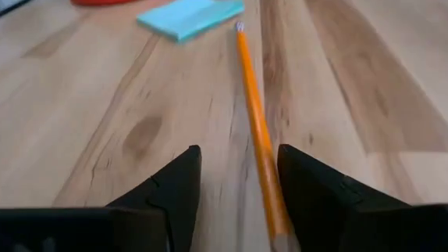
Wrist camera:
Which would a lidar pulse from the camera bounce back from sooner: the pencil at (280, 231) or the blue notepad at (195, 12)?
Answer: the pencil
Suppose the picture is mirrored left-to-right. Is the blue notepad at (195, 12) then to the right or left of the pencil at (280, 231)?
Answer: right
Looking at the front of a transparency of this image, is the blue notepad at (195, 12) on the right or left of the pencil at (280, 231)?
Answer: left
